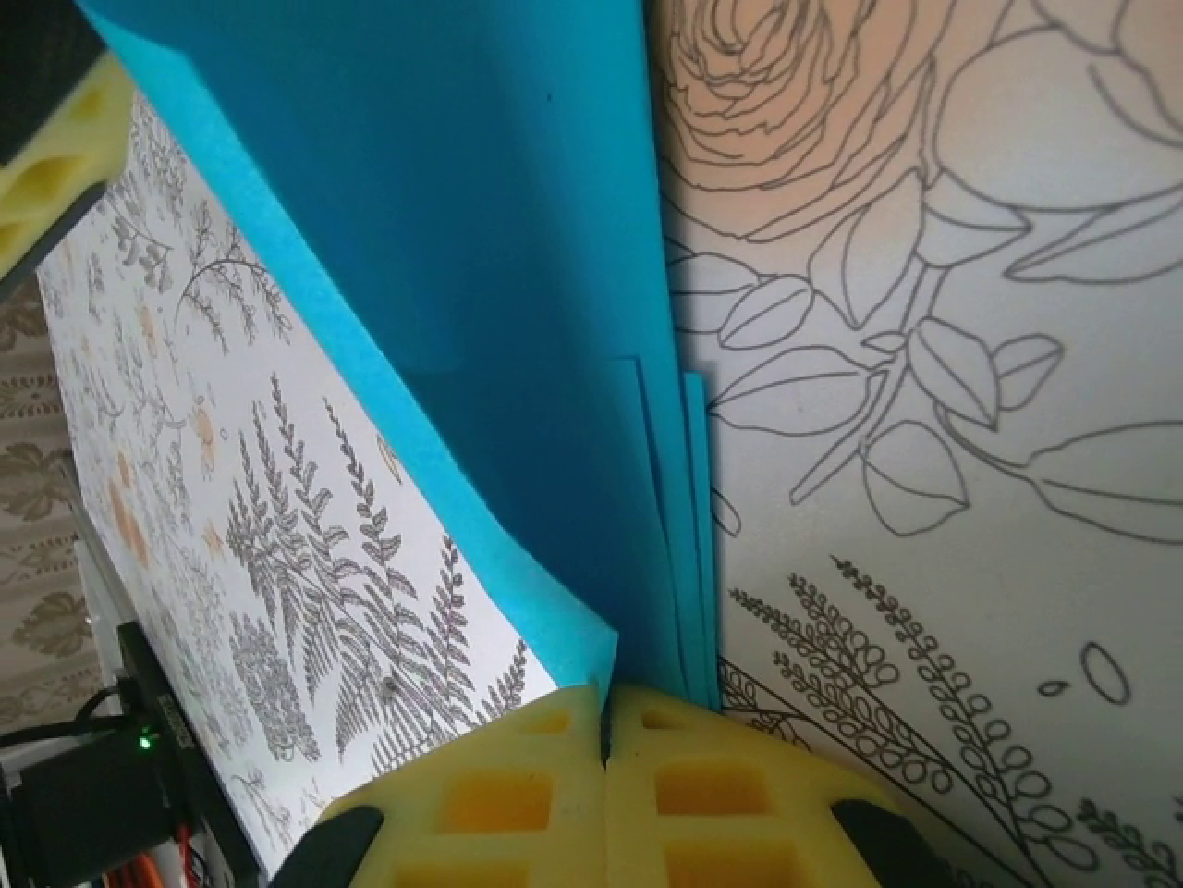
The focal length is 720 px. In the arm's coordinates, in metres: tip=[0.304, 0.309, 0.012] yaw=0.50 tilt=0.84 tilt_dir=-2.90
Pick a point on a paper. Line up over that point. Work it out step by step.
Paper: pixel (483, 278)
Where the gripper would land: (622, 709)
Error right in the picture: about -0.005 m
Error up in the picture: about 0.056 m
Picture right, in the arm's axes = (cos(yaw), sin(yaw)) = (cos(0.50), sin(0.50)) = (0.878, 0.479)
Picture up, in the arm's axes = (-sin(yaw), cos(yaw)) = (-0.479, 0.878)
Move = error right * picture right + error up * picture up = -0.005 * (0.878, 0.479) + 0.056 * (-0.479, 0.878) = (-0.031, 0.047) m
New position = tip + move = (0.304, 0.309) + (-0.031, 0.047) = (0.273, 0.356) m
Length of the move = sqrt((-0.031)^2 + 0.047^2) = 0.056 m
Already lined up (within 0.02 m)? 0.056 >= 0.02, so no
